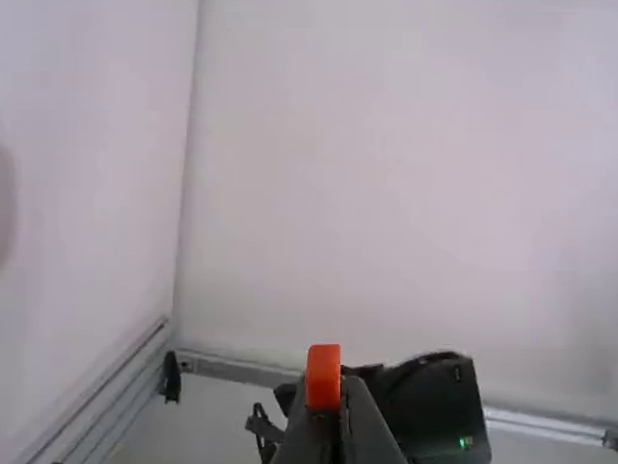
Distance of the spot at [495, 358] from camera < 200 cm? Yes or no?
yes

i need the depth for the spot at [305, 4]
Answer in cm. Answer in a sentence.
In camera coordinates, the spot at [305, 4] has a depth of 85.9 cm.

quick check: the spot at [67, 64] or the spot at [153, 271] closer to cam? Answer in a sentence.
Out of the spot at [67, 64] and the spot at [153, 271], closest to the camera is the spot at [67, 64].

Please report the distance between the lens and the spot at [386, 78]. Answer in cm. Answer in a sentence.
From the lens, the spot at [386, 78] is about 86.9 cm away.

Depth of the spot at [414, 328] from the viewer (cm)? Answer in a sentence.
The distance between the lens and the spot at [414, 328] is 95.5 cm.

